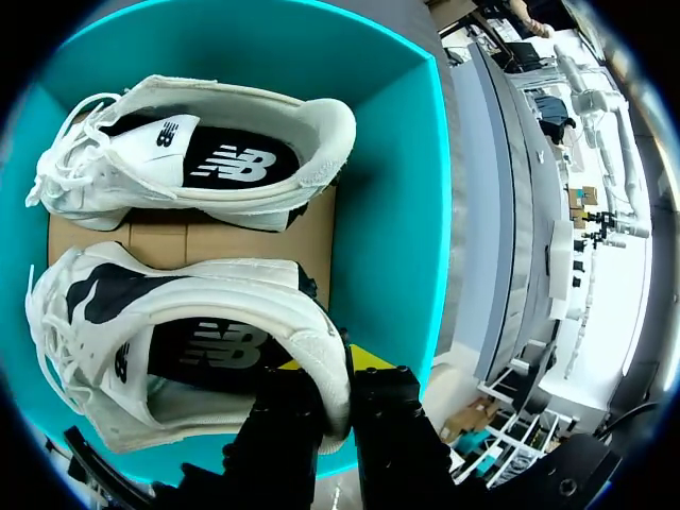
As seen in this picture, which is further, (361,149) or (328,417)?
(361,149)

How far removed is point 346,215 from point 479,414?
125.23 inches

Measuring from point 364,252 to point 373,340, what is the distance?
0.227ft

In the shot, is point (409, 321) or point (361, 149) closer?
point (409, 321)

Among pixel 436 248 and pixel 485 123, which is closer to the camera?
pixel 436 248

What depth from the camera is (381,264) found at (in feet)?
0.52

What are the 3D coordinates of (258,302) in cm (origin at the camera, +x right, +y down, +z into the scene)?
(-3.2, 1.7, 8.5)

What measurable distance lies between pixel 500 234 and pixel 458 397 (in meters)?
2.32

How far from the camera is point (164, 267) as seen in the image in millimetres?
157

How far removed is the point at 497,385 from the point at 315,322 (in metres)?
3.41

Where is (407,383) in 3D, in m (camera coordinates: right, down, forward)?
(0.027, 0.048, 0.077)

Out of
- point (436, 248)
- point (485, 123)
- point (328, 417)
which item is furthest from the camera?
point (485, 123)

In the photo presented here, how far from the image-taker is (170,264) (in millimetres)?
160

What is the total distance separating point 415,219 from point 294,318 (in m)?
0.09

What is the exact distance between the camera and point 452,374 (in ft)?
3.13

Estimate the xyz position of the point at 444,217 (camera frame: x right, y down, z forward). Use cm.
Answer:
(5.8, -2.4, 11.2)

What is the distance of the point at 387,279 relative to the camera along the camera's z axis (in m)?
0.15

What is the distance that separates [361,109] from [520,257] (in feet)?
2.13

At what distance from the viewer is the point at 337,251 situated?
0.717ft

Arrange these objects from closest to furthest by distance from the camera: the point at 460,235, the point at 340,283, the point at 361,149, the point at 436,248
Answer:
the point at 436,248
the point at 361,149
the point at 340,283
the point at 460,235

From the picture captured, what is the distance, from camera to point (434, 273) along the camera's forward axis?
0.12m

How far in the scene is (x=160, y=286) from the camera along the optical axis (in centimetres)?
7.4

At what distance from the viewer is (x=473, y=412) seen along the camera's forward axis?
6.495ft
